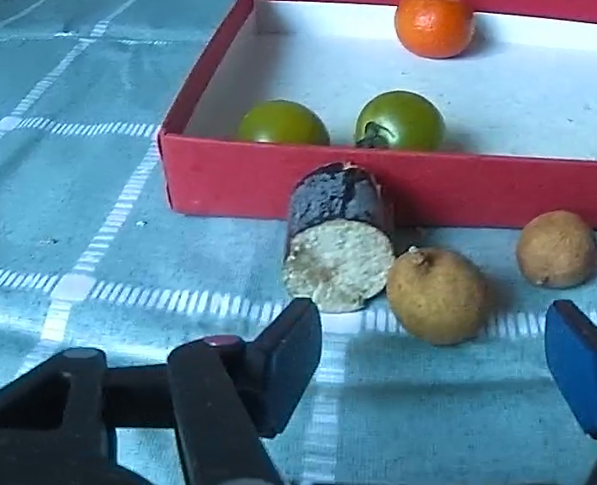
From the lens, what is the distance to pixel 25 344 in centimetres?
19.1

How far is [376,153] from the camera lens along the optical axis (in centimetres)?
20.6

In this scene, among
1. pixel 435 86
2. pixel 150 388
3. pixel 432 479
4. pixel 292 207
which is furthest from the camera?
pixel 435 86

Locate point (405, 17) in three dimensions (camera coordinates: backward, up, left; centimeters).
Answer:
(-32.7, 12.1, -5.5)

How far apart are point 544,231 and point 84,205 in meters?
0.173

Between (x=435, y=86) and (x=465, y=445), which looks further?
(x=435, y=86)

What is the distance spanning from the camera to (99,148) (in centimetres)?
28.3

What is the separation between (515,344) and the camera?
18.4 centimetres

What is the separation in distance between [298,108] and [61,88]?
16.8 centimetres

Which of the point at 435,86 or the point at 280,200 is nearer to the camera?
the point at 280,200

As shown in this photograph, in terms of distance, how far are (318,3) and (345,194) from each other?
0.208 meters

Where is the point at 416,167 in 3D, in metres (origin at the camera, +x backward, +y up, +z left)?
(-0.208, 0.025, -0.039)

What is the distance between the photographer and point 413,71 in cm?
32.6

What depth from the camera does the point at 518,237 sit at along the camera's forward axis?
0.223m

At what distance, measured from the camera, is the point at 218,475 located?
0.235 feet

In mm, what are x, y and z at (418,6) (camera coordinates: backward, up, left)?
(-322, 126, -62)

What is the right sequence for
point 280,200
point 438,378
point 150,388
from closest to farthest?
point 150,388 → point 438,378 → point 280,200

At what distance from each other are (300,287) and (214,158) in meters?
0.056

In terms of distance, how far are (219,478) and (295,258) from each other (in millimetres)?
120

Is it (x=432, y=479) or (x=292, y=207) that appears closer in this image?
(x=432, y=479)

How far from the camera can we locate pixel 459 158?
204 mm

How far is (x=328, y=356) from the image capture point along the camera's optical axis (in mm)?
186

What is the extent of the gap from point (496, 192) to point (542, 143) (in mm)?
75
